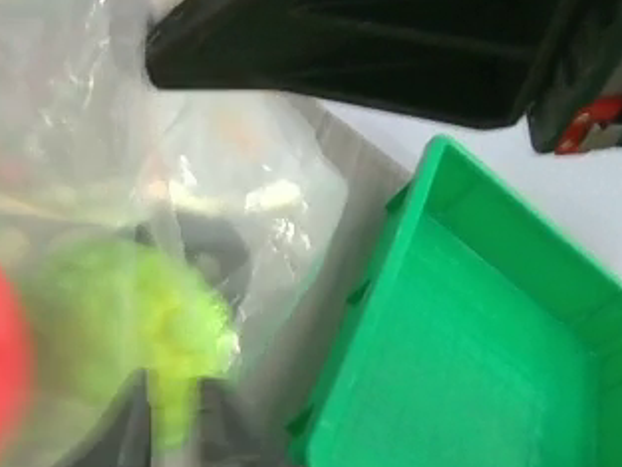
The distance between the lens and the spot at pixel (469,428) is 529 mm.
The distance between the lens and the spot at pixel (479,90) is 168 mm.
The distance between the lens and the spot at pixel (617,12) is 130 mm.
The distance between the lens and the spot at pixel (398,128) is 704 mm.
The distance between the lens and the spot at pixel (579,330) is 680 mm.
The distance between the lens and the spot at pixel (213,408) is 123 mm.
